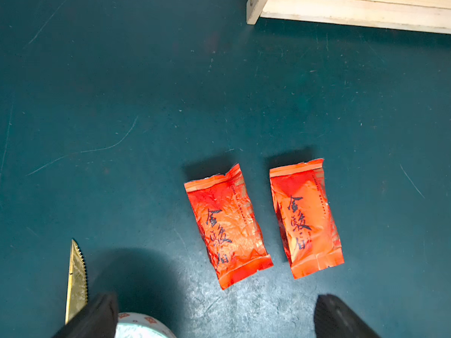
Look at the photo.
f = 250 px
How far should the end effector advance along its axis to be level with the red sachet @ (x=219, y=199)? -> Around 0.127 m to go.
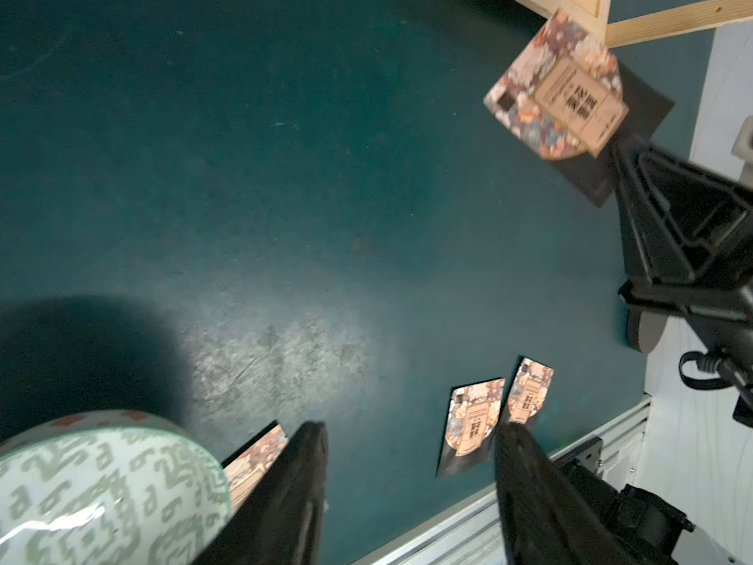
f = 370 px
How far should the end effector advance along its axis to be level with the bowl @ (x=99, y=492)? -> Around 0.050 m to go.
